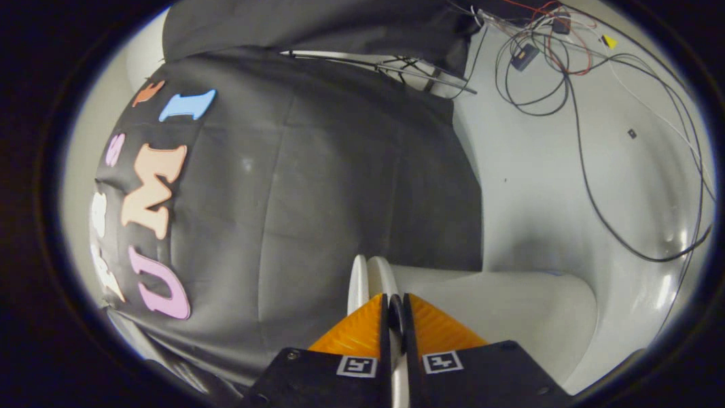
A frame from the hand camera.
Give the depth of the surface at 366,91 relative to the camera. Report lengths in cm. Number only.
60.4

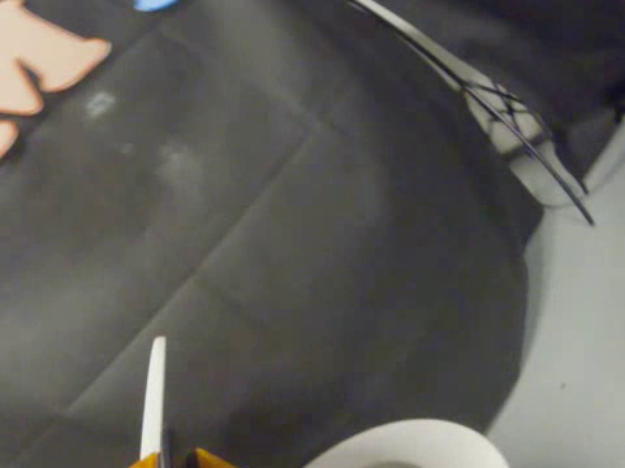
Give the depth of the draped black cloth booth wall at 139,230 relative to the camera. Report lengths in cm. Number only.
49.9

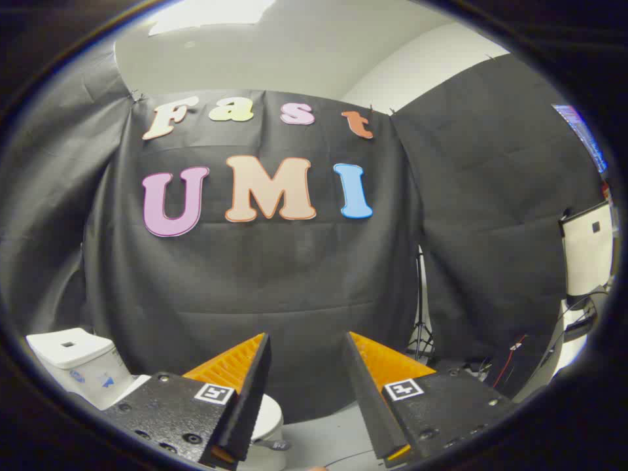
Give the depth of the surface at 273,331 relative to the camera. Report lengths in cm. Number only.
61.3

